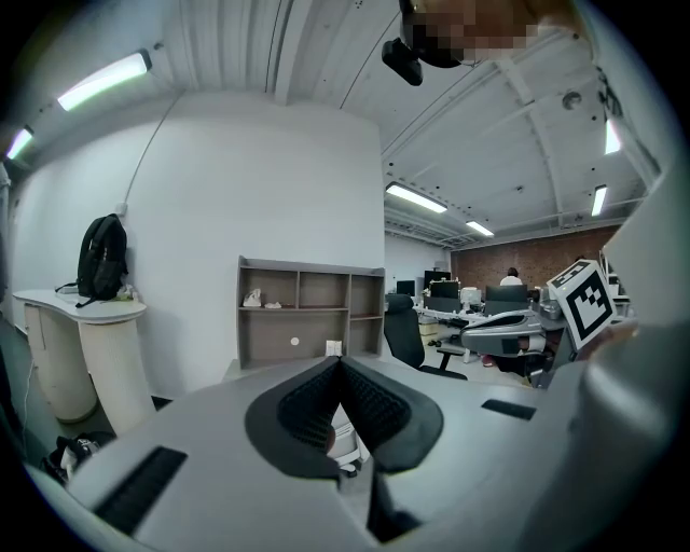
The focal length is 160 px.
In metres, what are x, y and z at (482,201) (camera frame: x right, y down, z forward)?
(2.809, -1.506, 2.519)

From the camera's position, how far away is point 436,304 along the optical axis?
2770 mm

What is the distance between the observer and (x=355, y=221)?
3.739ft

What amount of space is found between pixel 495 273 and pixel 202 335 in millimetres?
6332

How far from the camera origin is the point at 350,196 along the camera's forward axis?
113.3cm

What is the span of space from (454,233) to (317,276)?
468.2 centimetres

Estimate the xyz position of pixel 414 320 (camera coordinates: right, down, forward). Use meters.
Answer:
(0.696, 0.442, 1.483)

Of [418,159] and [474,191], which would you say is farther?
[474,191]

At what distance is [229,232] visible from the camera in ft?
2.712

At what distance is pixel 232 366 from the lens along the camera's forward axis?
719 millimetres

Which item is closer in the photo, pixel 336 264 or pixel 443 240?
pixel 336 264

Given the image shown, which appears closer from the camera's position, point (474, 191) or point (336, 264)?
point (336, 264)

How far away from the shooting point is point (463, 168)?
71.53 inches

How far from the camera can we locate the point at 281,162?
0.946 m

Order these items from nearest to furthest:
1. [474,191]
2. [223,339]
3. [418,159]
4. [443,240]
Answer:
1. [223,339]
2. [418,159]
3. [474,191]
4. [443,240]

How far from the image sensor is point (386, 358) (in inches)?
38.98

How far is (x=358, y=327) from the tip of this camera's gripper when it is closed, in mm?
1060

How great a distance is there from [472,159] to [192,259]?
313.0cm

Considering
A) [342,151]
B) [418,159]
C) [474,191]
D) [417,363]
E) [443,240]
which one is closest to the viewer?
[342,151]

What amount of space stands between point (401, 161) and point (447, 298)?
2.319 metres

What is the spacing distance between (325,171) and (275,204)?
44.3cm

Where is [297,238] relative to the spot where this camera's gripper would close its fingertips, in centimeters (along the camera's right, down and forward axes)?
(-29.6, -28.3, 87.3)

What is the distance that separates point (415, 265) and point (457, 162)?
10.595ft

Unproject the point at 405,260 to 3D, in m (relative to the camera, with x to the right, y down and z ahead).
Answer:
(1.807, -0.438, 4.502)

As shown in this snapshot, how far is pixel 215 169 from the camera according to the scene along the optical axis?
77.9 cm

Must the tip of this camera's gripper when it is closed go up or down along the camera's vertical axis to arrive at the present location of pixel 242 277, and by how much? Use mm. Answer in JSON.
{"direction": "up", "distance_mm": 42}

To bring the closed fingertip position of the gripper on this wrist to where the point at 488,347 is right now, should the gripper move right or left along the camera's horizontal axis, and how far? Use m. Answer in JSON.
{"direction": "right", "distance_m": 0.159}
